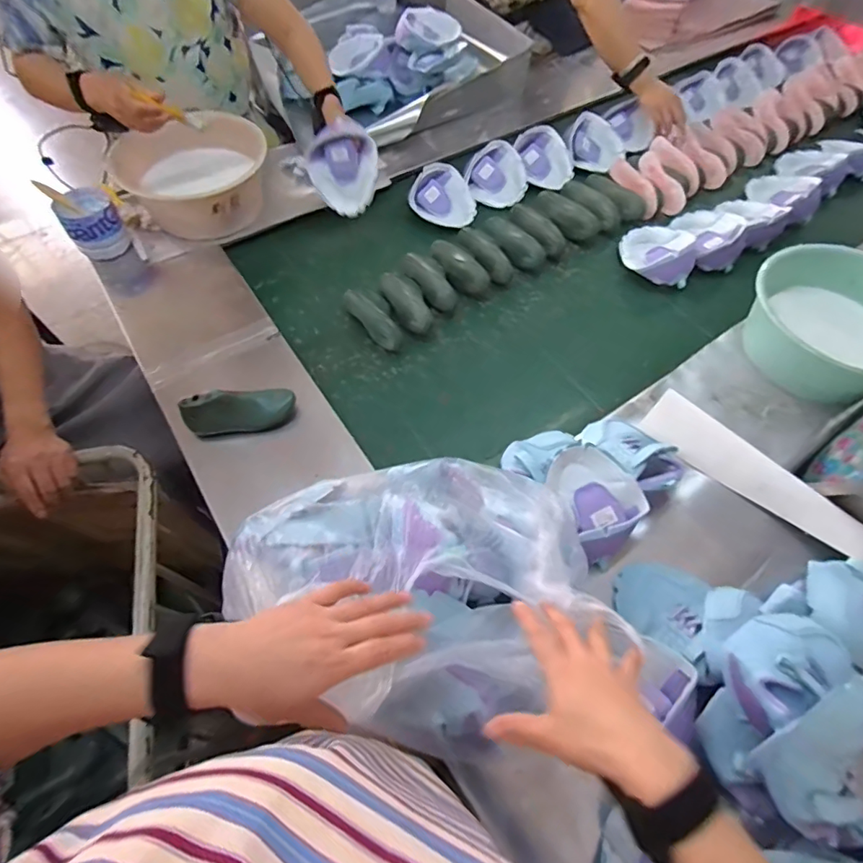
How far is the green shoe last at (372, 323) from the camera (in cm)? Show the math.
Opposite edges: (348, 289), (400, 348)
Physical size ≈ 15.1 cm
Size in pixels = √((400 − 348)² + (348 − 289)²) = 79 px
Focal length ≈ 480 px
Distance from the camera = focal length × physical size / size in pixels = 480 × 15.1 / 79 = 91.7 cm
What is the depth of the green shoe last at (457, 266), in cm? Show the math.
Opposite edges: (433, 242), (485, 296)
Physical size ≈ 15.8 cm
Size in pixels = √((485 − 433)² + (296 − 242)²) = 75 px
Distance from the camera = focal length × physical size / size in pixels = 480 × 15.8 / 75 = 101.1 cm
